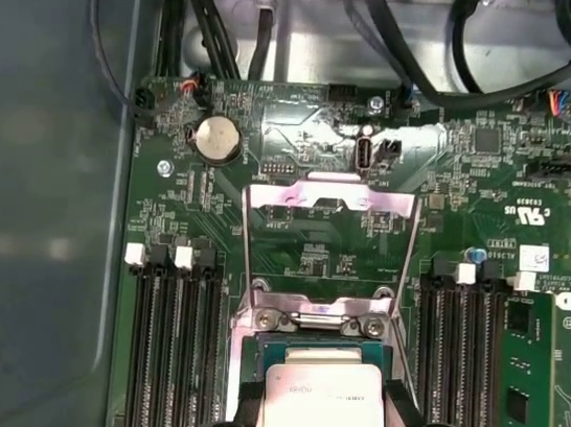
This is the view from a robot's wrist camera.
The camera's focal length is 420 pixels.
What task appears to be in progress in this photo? A processor appears to be in the course of being installed in or removed from its socket.
Where along the depth axis is the point at (393,1), counting from the camera? 21.3 cm.
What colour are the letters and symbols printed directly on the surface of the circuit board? White
what's the real distance the green motherboard at (313,257) to the point at (169,77) 10.8 cm.
what is distance of the green motherboard at (313,257) to the camera 18.4 cm.
Find the depth of the point at (494,179). 18.5 cm.
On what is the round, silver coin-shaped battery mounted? On the green circuit board
